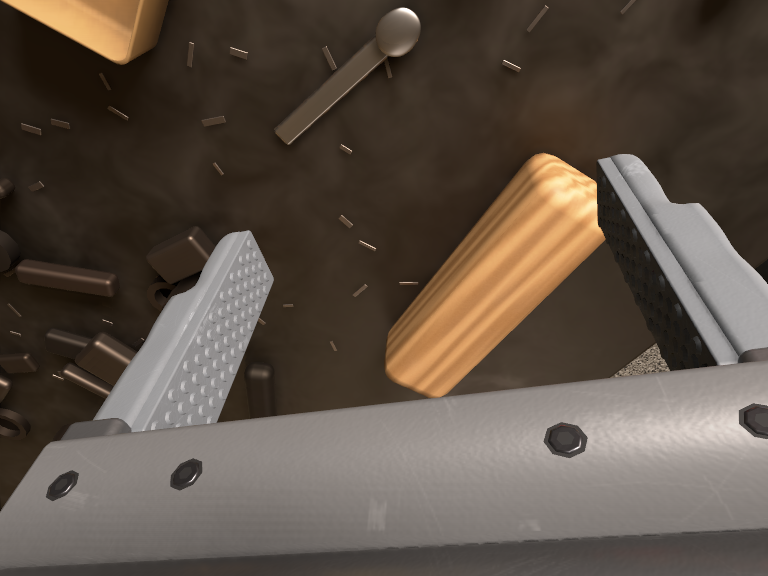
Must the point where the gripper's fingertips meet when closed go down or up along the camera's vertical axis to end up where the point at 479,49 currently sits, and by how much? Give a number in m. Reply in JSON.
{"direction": "up", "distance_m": 0.160}

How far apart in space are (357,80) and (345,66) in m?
0.01

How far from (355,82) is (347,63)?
0.049ft

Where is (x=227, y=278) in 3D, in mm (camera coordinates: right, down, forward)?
(-43, -3, 140)

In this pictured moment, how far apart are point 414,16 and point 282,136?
0.14 metres

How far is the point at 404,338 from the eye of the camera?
0.49 m

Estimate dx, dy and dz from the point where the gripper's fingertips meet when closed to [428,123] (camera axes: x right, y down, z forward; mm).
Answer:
(26, -117, 269)

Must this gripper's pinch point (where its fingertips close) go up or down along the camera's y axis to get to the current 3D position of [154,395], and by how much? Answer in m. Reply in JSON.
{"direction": "down", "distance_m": 0.041}

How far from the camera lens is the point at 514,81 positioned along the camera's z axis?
39.7 centimetres

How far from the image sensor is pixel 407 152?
43.8 centimetres

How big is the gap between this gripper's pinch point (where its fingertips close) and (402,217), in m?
0.33

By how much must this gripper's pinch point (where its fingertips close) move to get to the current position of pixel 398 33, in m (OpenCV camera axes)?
(0.000, -0.164, 0.216)

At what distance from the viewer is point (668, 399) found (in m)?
0.06

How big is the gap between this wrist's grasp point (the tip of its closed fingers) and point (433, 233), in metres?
0.34

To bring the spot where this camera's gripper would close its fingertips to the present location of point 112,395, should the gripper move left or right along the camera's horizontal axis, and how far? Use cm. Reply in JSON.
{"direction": "left", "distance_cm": 6.8}

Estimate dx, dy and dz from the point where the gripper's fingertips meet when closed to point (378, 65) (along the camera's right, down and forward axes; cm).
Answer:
(-1.4, -15.2, 23.9)

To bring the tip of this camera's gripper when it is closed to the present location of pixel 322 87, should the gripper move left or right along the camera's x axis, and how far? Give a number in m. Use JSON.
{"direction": "left", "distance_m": 0.059}

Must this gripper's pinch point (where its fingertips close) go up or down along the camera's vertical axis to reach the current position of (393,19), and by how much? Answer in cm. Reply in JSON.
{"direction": "up", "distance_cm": 17.2}

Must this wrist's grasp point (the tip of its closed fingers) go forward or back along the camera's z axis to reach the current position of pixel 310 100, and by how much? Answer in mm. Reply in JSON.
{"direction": "forward", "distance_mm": 258}

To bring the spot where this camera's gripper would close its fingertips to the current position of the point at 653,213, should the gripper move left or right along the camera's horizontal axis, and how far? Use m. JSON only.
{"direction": "right", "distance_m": 0.048}
